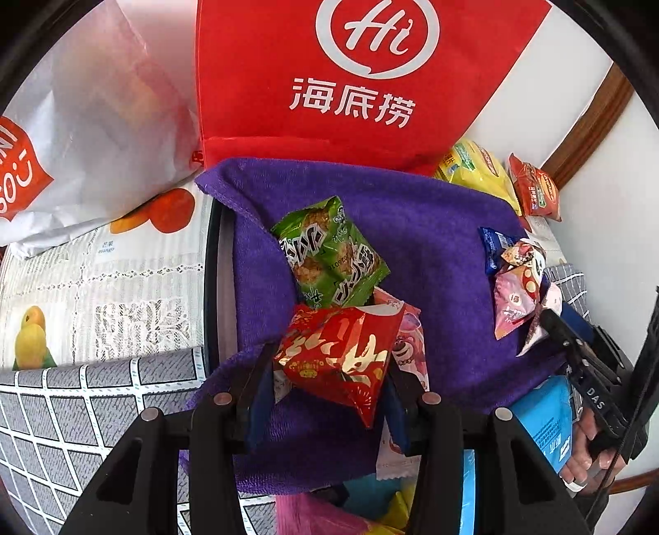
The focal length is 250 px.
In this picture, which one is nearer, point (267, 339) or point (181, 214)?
point (267, 339)

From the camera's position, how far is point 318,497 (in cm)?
11.0

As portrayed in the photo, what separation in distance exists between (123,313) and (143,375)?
0.050m

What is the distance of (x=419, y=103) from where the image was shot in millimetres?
150

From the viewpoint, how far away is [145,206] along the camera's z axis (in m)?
0.171

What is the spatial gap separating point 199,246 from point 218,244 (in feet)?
0.098

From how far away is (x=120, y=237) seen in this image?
153 millimetres

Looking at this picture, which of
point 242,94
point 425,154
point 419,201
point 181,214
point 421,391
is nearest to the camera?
point 421,391

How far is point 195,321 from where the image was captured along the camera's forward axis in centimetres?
14.5

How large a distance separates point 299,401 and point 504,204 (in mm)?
312

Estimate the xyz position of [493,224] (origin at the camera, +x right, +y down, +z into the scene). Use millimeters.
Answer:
(203, -75, 249)

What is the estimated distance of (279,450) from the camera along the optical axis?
10.7 centimetres

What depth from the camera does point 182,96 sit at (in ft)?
0.476

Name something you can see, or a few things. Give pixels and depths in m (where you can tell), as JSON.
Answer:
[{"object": "tall red bag", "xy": [363, 82], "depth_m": 0.134}, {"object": "dark-rimmed tray", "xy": [211, 288], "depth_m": 0.130}, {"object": "white plastic bag", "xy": [90, 124]}, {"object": "green snack packet", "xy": [329, 251], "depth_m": 0.135}, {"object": "grey checked table cover", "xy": [82, 403]}, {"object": "purple cloth", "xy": [433, 214], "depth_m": 0.232}]

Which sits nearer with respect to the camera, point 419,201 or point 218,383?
point 218,383

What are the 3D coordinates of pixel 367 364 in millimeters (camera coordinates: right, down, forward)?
(15, 28, 86)

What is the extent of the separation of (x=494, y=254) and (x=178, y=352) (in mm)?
295

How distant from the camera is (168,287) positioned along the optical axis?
14.9 cm
